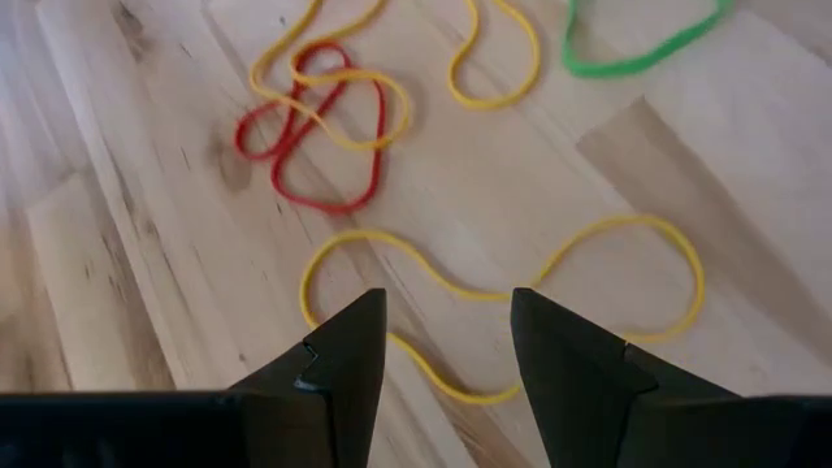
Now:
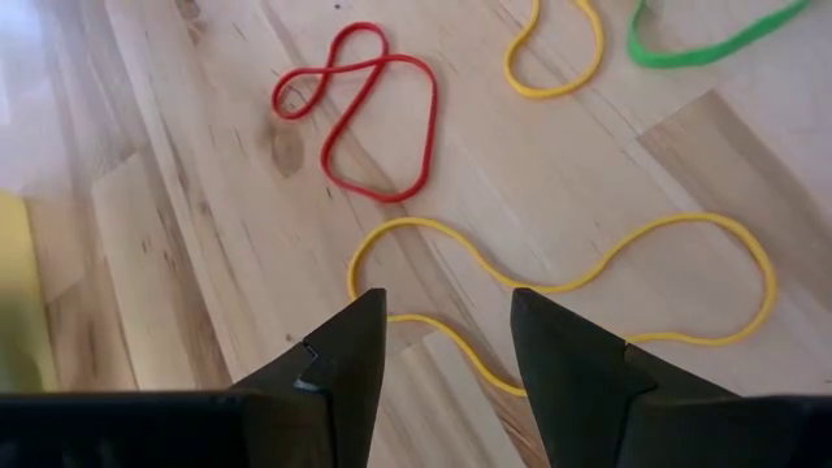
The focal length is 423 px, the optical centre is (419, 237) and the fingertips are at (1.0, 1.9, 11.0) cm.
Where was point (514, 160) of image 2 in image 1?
[460, 170]
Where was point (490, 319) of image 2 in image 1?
[441, 329]
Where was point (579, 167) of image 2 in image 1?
[521, 174]
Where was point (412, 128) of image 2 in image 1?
[361, 141]
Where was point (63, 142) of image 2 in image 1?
out of view
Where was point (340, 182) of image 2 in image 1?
[290, 197]
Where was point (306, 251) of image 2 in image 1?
[258, 272]
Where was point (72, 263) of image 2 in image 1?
[8, 294]
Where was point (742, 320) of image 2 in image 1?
[675, 316]
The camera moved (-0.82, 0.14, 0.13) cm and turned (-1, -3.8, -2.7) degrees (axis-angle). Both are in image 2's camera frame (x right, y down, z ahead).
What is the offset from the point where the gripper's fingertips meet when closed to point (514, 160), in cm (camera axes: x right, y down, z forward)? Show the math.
Match in image 1: (460, 170)
Lens distortion: small
With the camera's turn undone = (460, 170) rotated by (1, 3.8, 2.7) degrees = (492, 164)
Parallax in x = 492 − 514 = -22 px
Pixels from centre = 492 − 419 = 73 px
Depth = (focal length × move right − pixels from centre × move ahead) ÷ parallax = (423 × (-0.82) − 73 × 0.13) ÷ (-22) = (-346.86 − 9.49) ÷ (-22) = -356.35 ÷ (-22) = 16.2 cm
Right of the camera = (x − centre x) × depth ÷ focal length = (514 − 419) × 16.2 ÷ 423 = 3.6 cm
Down from the camera = (y − centre y) × depth ÷ focal length = (160 − 237) × 16.2 ÷ 423 = -2.9 cm
Offset = (right, down, depth) − fingertips = (3.6, -2.9, 16.2) − (1.0, 1.9, 11.0) = (2.6, -4.8, 5.2) cm
Between the fingers? no
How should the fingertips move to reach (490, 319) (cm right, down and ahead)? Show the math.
Match in image 1: (441, 329)
Lens distortion: small
With the camera's turn undone = (441, 329) rotated by (1, 3.8, 2.7) degrees = (465, 323)
Parallax in x = 465 − 490 = -25 px
Pixels from centre = 465 − 419 = 46 px
Depth = (focal length × move right − pixels from centre × move ahead) ÷ parallax = (423 × (-0.82) − 46 × 0.13) ÷ (-25) = (-346.86 − 5.98) ÷ (-25) = -352.84 ÷ (-25) = 14.1 cm
Right of the camera = (x − centre x) × depth ÷ focal length = (490 − 419) × 14.1 ÷ 423 = 2.4 cm
Down from the camera = (y − centre y) × depth ÷ focal length = (319 − 237) × 14.1 ÷ 423 = 2.7 cm
Offset = (right, down, depth) − fingertips = (2.4, 2.7, 14.1) − (1.0, 1.9, 11.0) = (1.4, 0.8, 3.1) cm
Between the fingers? no
